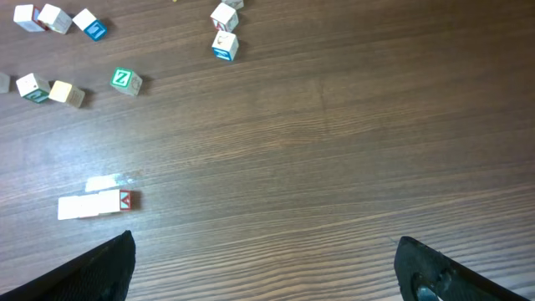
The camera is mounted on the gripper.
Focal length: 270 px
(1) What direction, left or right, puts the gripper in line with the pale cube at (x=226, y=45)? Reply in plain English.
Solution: Measured against the claw, the pale cube at (x=226, y=45) lies left.
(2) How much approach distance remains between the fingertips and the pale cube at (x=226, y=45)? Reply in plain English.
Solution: In the gripper's forward direction, the gap from the tips to the pale cube at (x=226, y=45) measures 372 mm.
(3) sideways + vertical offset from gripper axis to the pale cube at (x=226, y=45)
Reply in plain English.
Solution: In the gripper frame, pointing the fingers straight at the pale cube at (x=226, y=45) calls for a shift of 62 mm to the left and 45 mm up.
